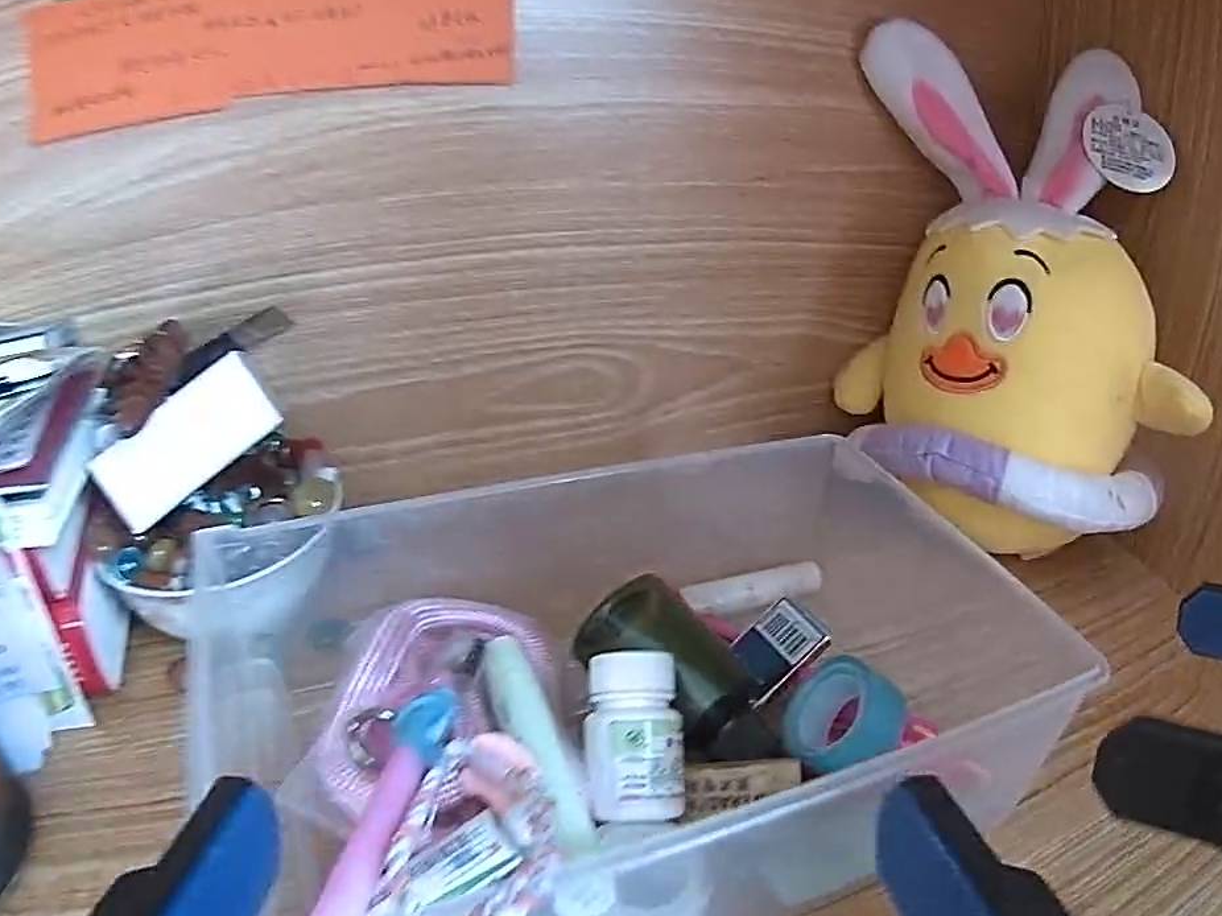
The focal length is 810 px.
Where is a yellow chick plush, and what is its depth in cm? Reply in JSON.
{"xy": [1015, 376], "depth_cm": 31.7}
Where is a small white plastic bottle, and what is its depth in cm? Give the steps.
Pixel: (634, 727)
Edges: (631, 650), (635, 821)
Span in the image = √((635 − 631)² + (821 − 650)²) = 171 px
Physical span ≈ 5.0 cm
Distance from the camera = focal length × physical span / span in the image = 810 × 5.0 / 171 = 23.7 cm
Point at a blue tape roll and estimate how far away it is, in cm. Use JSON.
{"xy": [839, 680], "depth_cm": 25.1}
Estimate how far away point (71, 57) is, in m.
0.23
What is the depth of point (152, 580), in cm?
27.6
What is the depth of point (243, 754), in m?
0.22
